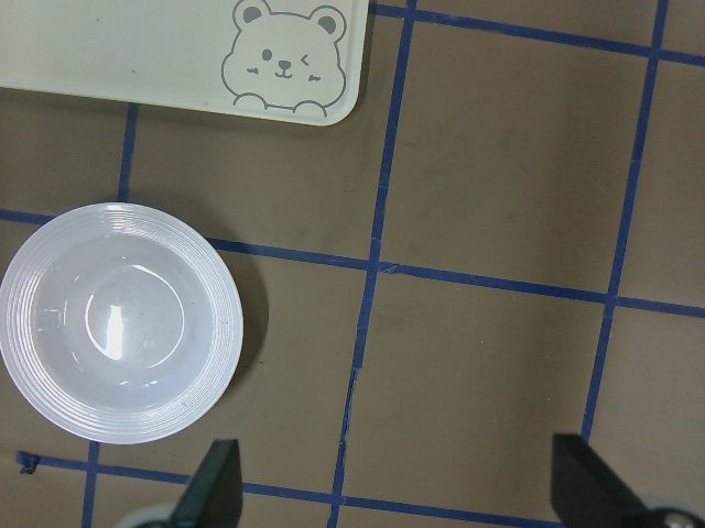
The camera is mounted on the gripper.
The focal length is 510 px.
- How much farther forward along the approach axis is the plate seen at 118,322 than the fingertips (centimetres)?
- Still 33.1 cm.
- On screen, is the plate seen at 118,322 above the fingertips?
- Yes.
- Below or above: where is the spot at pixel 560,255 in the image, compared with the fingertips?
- The spot at pixel 560,255 appears above the fingertips in the image.
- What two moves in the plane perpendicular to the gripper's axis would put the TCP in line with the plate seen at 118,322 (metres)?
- Move 0.242 m to the left and 0.029 m down.
